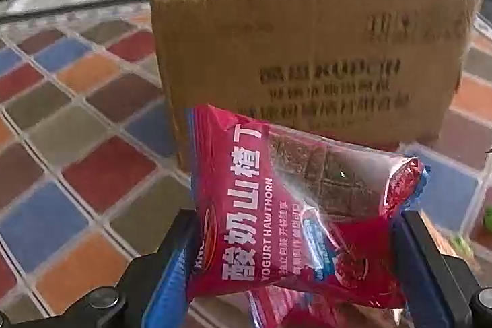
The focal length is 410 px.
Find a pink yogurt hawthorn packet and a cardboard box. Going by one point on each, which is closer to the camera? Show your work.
Pink yogurt hawthorn packet: pixel (296, 210), depth: about 10.9 cm
Cardboard box: pixel (341, 34), depth: about 26.7 cm
Compare the depths: 10.9 < 26.7
Closer to the camera: pink yogurt hawthorn packet
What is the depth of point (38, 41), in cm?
49.9
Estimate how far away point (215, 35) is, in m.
0.25
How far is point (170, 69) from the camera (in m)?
0.26
